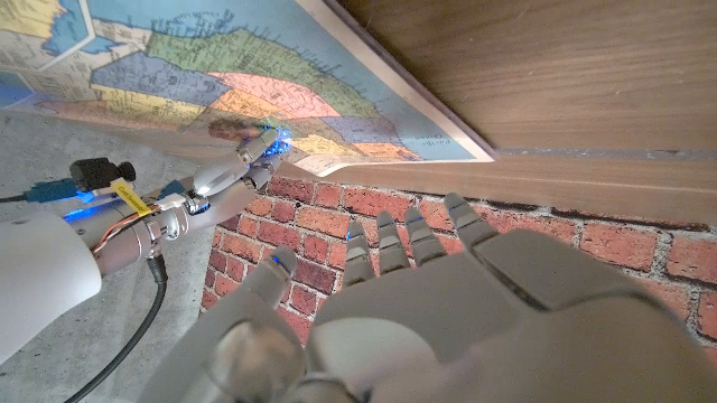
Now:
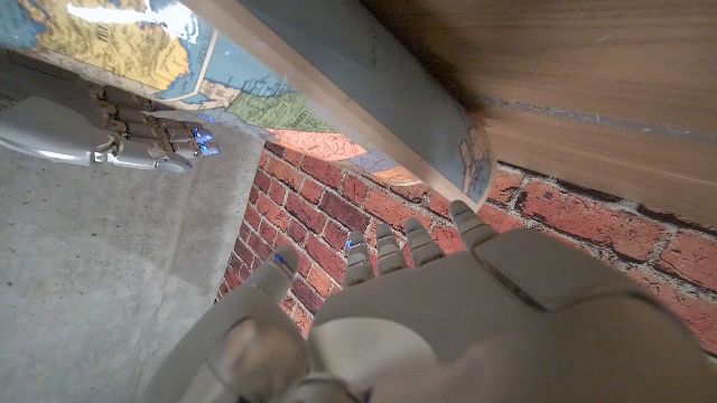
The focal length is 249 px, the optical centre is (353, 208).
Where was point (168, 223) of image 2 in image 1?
[107, 334]
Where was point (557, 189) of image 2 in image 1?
[489, 209]
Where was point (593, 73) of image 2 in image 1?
[471, 119]
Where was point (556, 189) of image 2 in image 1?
[488, 209]
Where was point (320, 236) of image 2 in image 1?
[288, 304]
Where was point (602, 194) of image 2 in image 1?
[523, 205]
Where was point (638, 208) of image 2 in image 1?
[551, 211]
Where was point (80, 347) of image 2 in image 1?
out of view
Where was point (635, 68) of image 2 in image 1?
[495, 112]
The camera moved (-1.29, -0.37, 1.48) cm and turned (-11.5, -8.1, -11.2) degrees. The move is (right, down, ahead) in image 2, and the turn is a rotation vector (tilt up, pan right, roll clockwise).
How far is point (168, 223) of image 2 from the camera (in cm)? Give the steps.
Match in image 1: (107, 334)
Lens distortion: small, but non-square pixels can throw off triangulation
Estimated depth ~ 86.9 cm
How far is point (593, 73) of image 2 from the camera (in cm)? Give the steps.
Match in image 1: (471, 119)
Lens distortion: small, but non-square pixels can throw off triangulation
Estimated depth ~ 15.5 cm
